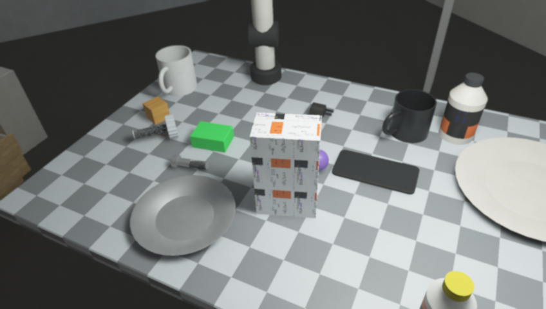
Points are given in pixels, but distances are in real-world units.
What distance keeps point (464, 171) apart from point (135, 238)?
1.836 ft

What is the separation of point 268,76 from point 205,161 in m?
0.31

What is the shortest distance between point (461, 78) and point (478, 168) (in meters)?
2.05

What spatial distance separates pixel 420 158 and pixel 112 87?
2.30 meters

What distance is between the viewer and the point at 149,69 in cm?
275.5

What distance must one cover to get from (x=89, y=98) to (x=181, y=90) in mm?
1838

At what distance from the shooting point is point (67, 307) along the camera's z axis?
1.46 m

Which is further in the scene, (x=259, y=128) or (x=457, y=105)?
(x=457, y=105)

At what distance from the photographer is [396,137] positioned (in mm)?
797

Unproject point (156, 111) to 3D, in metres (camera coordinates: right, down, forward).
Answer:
(-0.244, -0.091, 0.848)

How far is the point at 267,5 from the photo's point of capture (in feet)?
2.78

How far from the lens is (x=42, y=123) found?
2327 mm

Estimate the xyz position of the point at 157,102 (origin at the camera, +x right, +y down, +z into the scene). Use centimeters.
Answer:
(-24.6, -11.2, 86.1)

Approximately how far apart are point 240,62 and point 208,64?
84 millimetres

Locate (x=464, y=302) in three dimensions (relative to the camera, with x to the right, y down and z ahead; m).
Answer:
(0.207, 0.161, 0.437)

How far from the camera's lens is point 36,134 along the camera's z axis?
7.064ft

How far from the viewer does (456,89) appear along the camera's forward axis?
2.426 feet

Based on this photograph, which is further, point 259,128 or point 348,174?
point 348,174

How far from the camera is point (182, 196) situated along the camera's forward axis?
27.47 inches

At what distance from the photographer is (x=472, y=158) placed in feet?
2.40

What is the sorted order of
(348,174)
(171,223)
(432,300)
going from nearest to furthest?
(432,300), (171,223), (348,174)

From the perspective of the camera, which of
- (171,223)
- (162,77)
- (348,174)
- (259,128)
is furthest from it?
(162,77)

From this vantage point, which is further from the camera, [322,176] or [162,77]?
[162,77]
